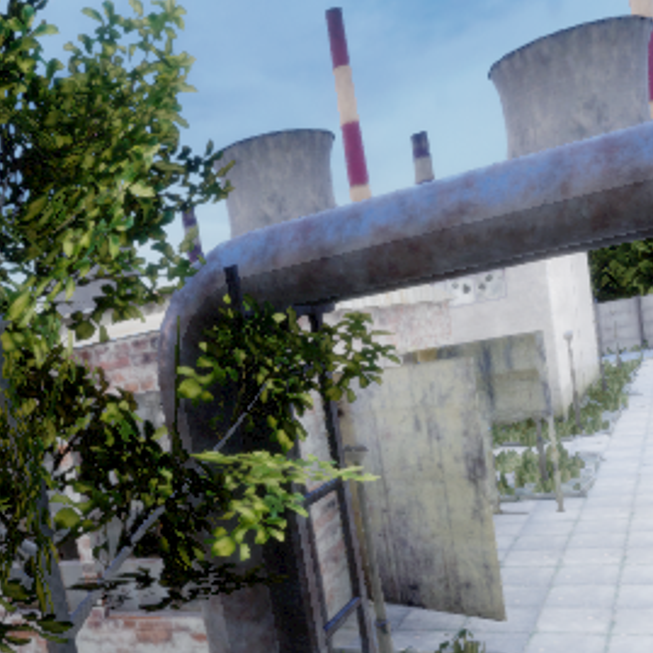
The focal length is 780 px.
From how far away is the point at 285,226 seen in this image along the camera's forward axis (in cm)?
563

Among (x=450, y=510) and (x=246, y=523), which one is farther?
(x=450, y=510)

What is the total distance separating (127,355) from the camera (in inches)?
399

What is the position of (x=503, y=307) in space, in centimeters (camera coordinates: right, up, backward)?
(639, 41, -3052)

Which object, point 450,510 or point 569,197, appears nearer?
point 569,197

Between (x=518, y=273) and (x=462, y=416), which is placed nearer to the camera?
(x=462, y=416)

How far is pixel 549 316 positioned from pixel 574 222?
84.8 feet

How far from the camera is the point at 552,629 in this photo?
10.8m

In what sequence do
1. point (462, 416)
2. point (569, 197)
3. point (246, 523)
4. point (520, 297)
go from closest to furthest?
point (569, 197) → point (246, 523) → point (462, 416) → point (520, 297)

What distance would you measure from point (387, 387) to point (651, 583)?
5.09m

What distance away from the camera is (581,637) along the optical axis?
10.4m

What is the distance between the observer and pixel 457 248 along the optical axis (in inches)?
203

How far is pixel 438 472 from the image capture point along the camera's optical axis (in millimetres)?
11557

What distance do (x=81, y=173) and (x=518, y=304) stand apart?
27.4 m

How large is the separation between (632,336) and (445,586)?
52.5 metres

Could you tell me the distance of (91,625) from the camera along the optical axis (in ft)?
34.9

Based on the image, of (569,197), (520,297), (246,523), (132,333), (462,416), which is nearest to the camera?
(569,197)

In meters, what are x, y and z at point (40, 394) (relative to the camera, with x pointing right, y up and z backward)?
(-2.39, -0.58, -6.24)

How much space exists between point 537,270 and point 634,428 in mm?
6792

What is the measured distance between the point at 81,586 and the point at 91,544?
20.8 ft

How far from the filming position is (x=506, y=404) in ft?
56.3

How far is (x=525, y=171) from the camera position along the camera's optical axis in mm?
4989

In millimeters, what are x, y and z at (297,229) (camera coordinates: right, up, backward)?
(-230, 615, -5556)
